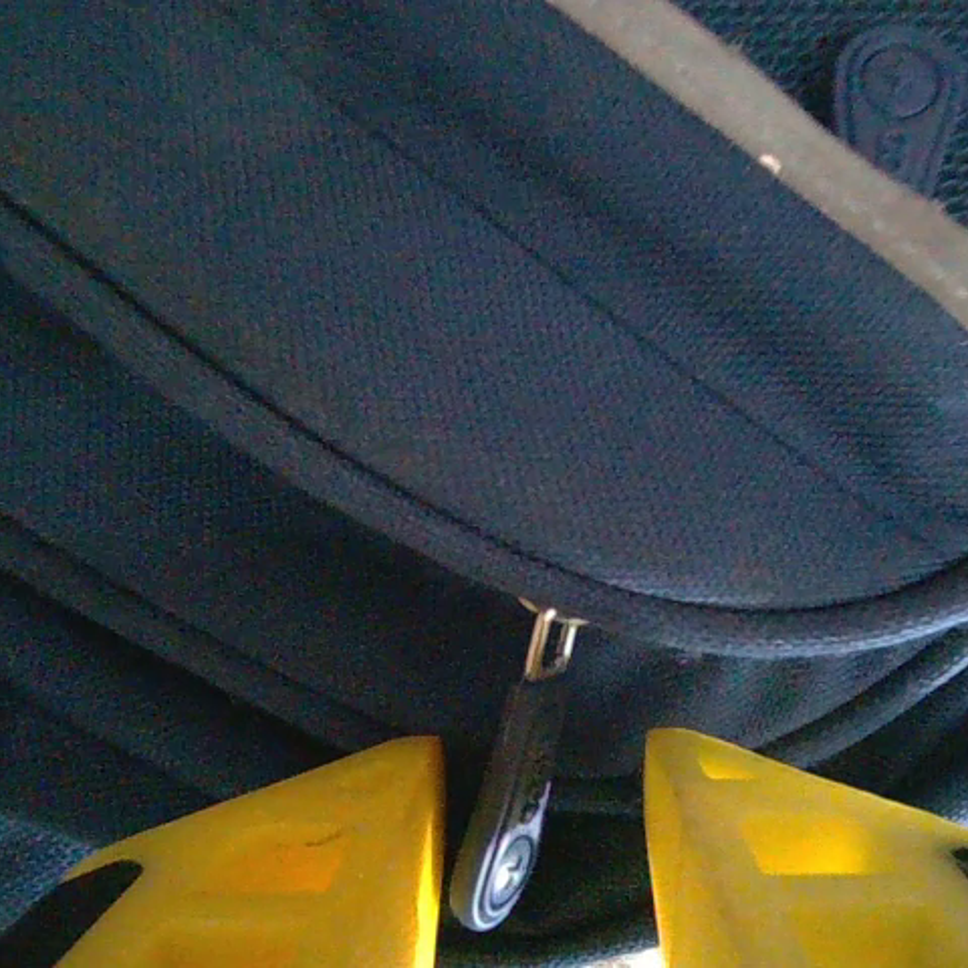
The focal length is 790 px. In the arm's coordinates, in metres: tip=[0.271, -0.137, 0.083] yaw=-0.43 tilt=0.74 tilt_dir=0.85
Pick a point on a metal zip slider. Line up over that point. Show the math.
Metal zip slider: pixel (505, 835)
Spot straight below the gripper: (546, 772)
Offset right in the image ≈ -0.006 m
Offset up in the image ≈ -0.006 m
Image right, in the arm's axes = (cos(yaw), sin(yaw)) = (cos(-0.43), sin(-0.43)) = (0.909, -0.417)
Image up, in the arm's axes = (-sin(yaw), cos(yaw)) = (0.417, 0.909)
Move = offset right * image right + offset up * image up = -0.006 * (0.909, -0.417) + (-0.006) * (0.417, 0.909) = (-0.008, -0.003) m
Target = tip + move = (0.271, -0.137) + (-0.008, -0.003) = (0.263, -0.140) m
Distance to move = sqrt((-0.008)^2 + (-0.003)^2) = 0.009 m
Lined up before moving (within 0.02 m)? 0.009 < 0.02, so yes
